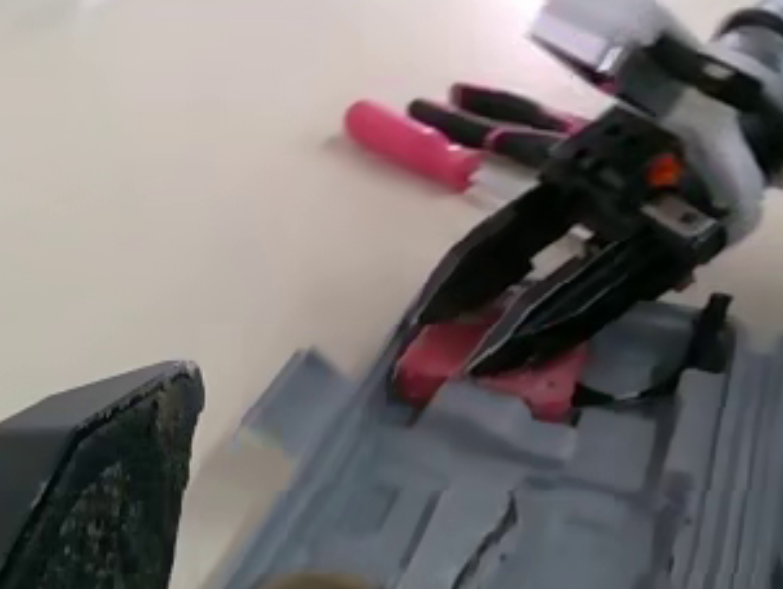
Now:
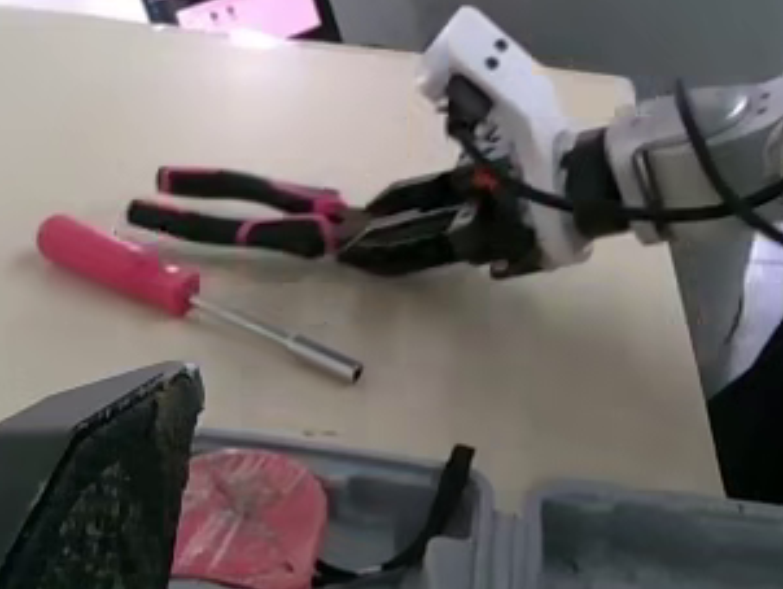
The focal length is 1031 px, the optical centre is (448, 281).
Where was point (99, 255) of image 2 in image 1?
[396, 136]
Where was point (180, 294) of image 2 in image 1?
[461, 172]
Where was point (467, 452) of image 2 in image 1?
[725, 300]
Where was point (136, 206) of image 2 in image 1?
[416, 104]
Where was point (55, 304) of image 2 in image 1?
[352, 180]
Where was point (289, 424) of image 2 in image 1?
hidden
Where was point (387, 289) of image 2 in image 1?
hidden
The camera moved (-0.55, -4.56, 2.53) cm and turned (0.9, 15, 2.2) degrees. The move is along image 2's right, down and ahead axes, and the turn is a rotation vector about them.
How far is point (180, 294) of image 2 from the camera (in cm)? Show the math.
In image 1: (461, 172)
Lens distortion: small
With the camera's turn undone = (461, 172) rotated by (-0.9, -15, -2.2) degrees = (182, 190)
Shift in y = 190 - 294 = -104 px
Pixels from centre = 190 - 281 = -91 px
Depth = (focal length * move down - pixels from centre * move ahead) / shift = (1031 * (-4.56) - (-91) * 2.53) / (-104) = (-4701.36 - (-230.23)) / (-104) = -4471.13 / (-104) = 43.0 cm
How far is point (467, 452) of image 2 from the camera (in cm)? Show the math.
In image 1: (725, 300)
Lens distortion: small
With the camera's turn undone = (725, 300) rotated by (-0.9, -15, -2.2) degrees = (450, 310)
Shift in y = 310 - 452 = -142 px
Pixels from centre = 310 - 281 = 29 px
Depth = (focal length * move down - pixels from centre * move ahead) / shift = (1031 * (-4.56) - 29 * 2.53) / (-142) = (-4701.36 - 73.37) / (-142) = -4774.73 / (-142) = 33.6 cm
